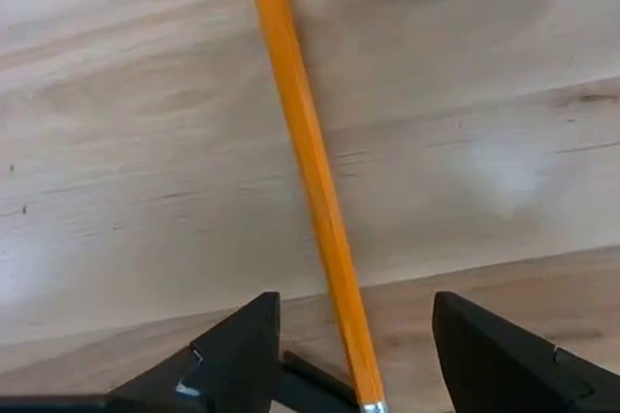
How far would the fingers have to move in a straight line to touch the black pen seen at (317, 392), in millimetres? Answer: roughly 30 millimetres
Should you shift left or right to be lined up with the orange pencil seen at (312, 171)? Answer: left
Which one, up or down in the camera frame, makes the tool point straight at the orange pencil seen at (312, 171)? Answer: up
How much approach distance remains between the fingertips and the orange pencil seen at (312, 171), in millimetres? Answer: roughly 11 millimetres
